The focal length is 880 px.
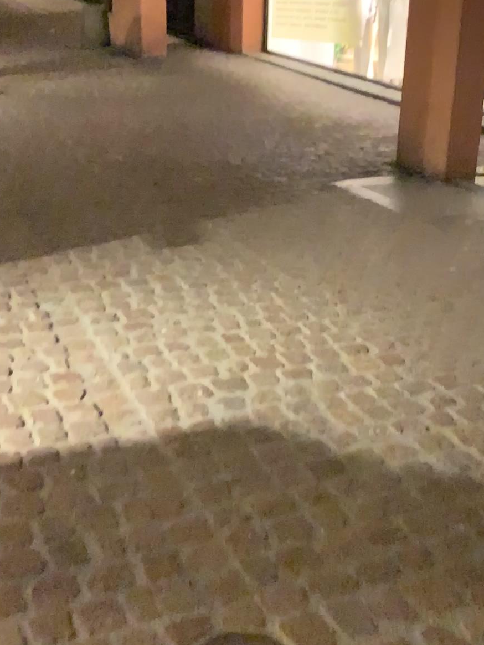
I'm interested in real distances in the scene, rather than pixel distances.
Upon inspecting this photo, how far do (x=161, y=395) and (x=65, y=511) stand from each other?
0.65 m

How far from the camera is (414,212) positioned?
4.83 metres

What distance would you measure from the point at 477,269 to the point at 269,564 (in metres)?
2.29

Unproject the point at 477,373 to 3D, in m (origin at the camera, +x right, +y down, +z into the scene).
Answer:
(0.81, 0.18, 3.00)

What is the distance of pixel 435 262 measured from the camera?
404 centimetres

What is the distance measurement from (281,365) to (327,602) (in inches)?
46.6

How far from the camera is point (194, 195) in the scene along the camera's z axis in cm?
492

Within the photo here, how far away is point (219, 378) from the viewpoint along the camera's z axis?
2910 mm

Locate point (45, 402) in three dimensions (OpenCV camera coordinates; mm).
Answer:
(-591, 242, 2708)

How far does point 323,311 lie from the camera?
3465mm

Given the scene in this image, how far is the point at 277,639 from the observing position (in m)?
1.81

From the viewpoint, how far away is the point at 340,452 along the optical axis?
8.21 ft

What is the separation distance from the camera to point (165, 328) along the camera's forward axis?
3255 mm

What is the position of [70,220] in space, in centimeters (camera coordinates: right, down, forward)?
(-84, -50, 438)

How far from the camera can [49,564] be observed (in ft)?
6.62
